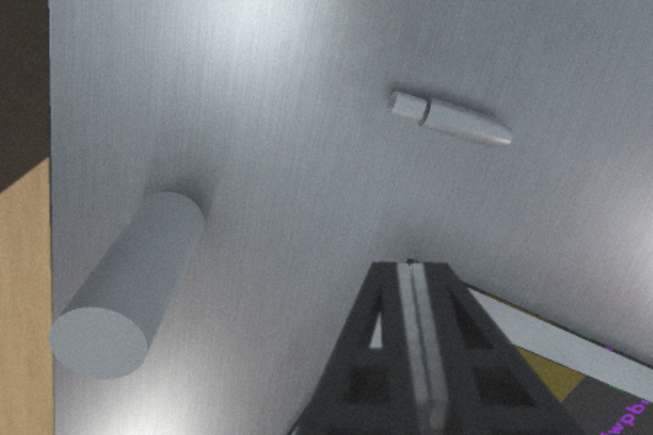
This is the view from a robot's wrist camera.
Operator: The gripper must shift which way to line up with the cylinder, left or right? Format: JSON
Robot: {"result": "left"}
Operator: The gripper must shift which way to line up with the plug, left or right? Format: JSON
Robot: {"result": "right"}
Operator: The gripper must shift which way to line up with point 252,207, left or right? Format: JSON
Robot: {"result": "left"}
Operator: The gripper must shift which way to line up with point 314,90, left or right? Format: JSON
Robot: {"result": "left"}
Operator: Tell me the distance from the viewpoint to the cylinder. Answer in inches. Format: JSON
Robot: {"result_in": 5.8}
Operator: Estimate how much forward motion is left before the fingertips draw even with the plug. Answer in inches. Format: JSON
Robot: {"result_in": 3.8}
